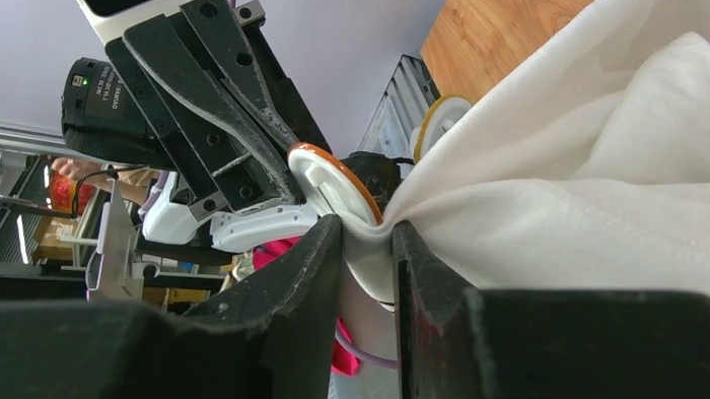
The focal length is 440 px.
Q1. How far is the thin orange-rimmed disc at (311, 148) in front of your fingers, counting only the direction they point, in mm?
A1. 18

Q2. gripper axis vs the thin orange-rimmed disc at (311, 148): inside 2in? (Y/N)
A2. Y

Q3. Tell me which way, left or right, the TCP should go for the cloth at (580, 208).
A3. right

